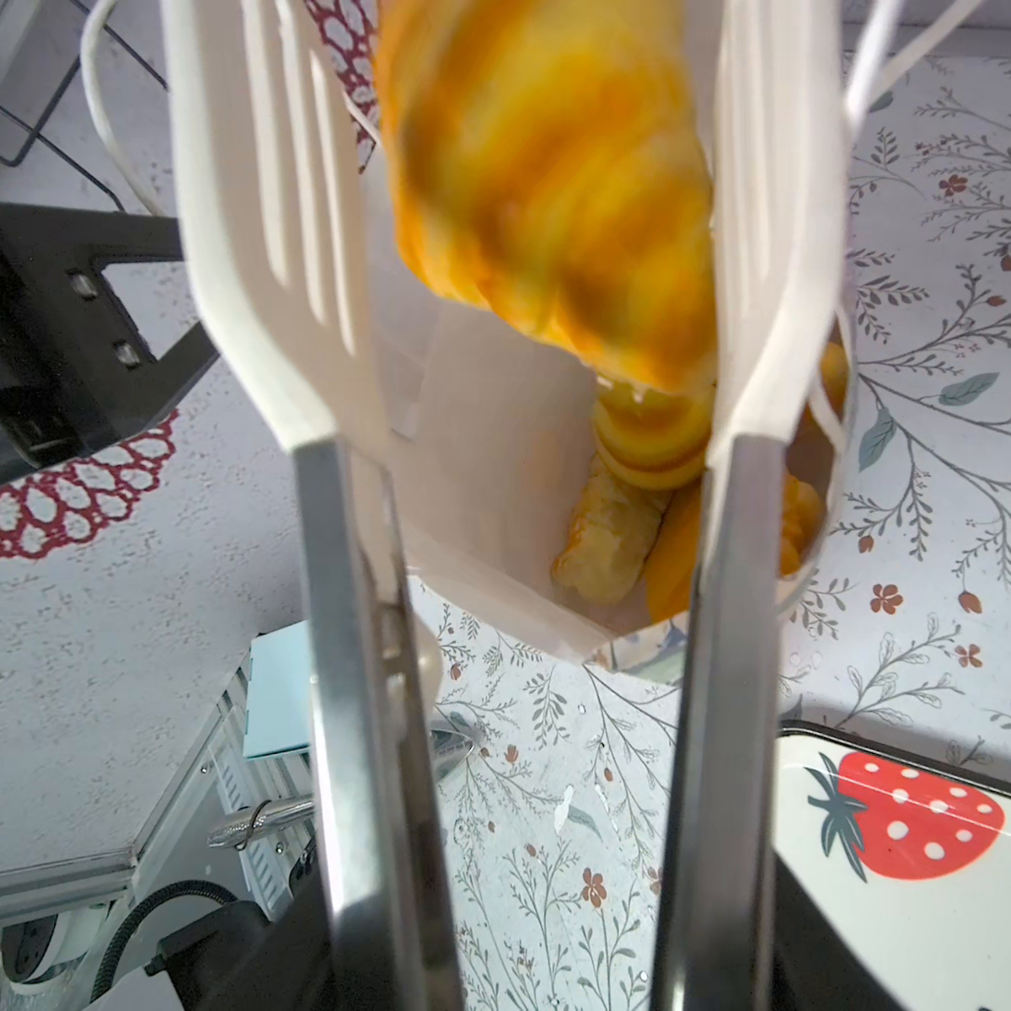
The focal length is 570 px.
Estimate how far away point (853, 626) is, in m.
0.330
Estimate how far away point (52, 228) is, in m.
0.165
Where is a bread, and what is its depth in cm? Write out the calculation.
Position in the image: (602, 533)
Opposite edges: (572, 515), (654, 545)
Apparent size = sqrt((654 - 572)**2 + (545 - 515)**2) = 87 px
Real size ~ 4.5 cm
Distance from the camera = focal length * real size / apparent size = 570 * 4.5 / 87 = 29.5 cm
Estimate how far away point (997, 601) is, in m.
0.299
